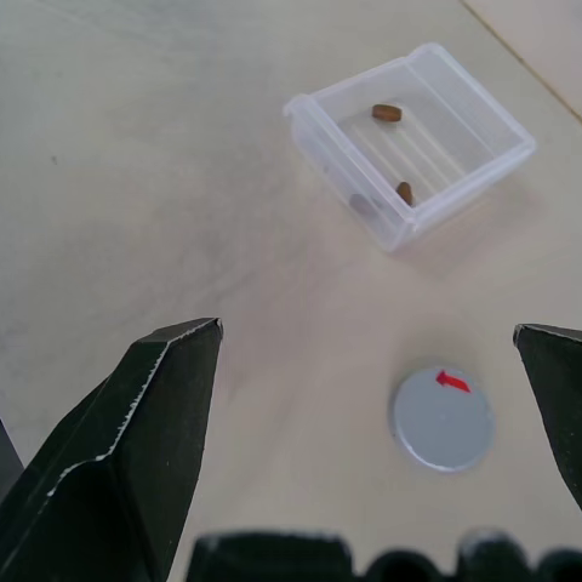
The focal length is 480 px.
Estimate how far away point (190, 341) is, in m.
0.08
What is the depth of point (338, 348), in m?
0.24
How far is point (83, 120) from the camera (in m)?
0.26
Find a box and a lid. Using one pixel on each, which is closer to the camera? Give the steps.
Box: pixel (417, 140), depth: about 30.7 cm
Lid: pixel (441, 417), depth: about 22.6 cm
Compare the depths: 22.6 < 30.7
Closer to the camera: lid
